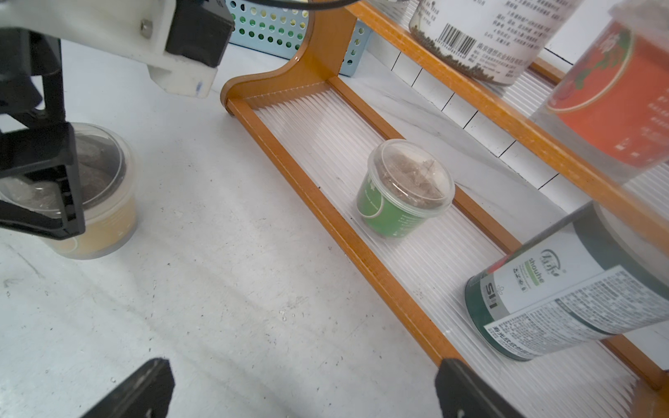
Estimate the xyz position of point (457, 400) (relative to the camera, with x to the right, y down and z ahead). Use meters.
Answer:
(0.036, 0.054, 0.087)

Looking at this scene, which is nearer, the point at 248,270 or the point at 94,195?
the point at 94,195

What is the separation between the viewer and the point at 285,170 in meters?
0.291

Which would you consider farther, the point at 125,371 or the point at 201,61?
the point at 125,371

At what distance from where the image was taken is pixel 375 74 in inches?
21.61

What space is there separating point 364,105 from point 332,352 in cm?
32.3

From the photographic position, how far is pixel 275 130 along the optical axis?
0.344 metres

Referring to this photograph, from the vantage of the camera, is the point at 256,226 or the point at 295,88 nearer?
the point at 256,226

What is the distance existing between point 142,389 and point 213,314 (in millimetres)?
137

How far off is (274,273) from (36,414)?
0.535 feet

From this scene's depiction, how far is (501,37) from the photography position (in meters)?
0.175

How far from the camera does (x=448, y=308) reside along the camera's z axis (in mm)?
275

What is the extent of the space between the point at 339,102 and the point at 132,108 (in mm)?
270

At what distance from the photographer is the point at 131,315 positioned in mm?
181

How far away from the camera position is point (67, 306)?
0.559 feet

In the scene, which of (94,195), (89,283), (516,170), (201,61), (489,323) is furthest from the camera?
(516,170)

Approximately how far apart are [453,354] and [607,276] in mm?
112

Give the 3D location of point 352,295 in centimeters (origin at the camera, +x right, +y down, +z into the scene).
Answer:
(1.5, 7.4, 25.3)

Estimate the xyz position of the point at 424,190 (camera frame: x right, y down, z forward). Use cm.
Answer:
(7.4, -1.4, 24.5)

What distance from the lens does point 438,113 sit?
0.534 metres

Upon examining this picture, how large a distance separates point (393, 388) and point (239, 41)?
48.7cm

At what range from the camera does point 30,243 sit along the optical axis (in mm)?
183

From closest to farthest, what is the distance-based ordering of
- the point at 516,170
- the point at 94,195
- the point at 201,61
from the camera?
the point at 201,61
the point at 94,195
the point at 516,170
